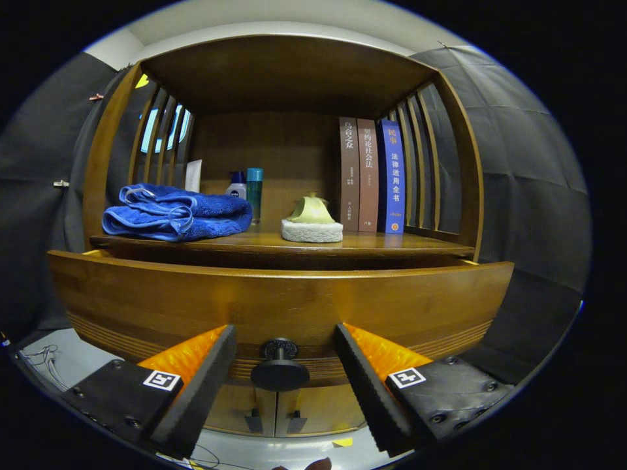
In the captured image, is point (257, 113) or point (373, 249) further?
point (257, 113)

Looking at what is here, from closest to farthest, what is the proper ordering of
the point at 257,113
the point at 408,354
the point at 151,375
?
the point at 151,375, the point at 408,354, the point at 257,113

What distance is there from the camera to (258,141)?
1.688ft

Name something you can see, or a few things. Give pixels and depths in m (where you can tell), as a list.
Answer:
- folded blue towel (176, 212): 0.204 m
- drawer knob (280, 365)

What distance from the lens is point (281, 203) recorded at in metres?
0.55

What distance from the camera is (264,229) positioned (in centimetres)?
36.4

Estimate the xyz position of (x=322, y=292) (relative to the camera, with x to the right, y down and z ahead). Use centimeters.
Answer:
(0.7, 4.6, 14.3)

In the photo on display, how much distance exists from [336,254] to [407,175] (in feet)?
1.05

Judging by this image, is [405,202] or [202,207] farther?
[405,202]

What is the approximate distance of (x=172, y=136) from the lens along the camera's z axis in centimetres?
38.4

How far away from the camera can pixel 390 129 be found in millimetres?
374

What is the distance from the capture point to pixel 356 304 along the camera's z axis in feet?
0.49

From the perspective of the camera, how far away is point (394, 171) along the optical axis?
1.263 ft

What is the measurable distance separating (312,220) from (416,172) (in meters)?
0.29

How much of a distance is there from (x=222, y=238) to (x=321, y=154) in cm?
42.1

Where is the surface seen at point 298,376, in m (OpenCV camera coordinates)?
(-0.006, 0.098, 0.102)

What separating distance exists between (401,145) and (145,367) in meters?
0.54

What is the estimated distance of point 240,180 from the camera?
0.47m
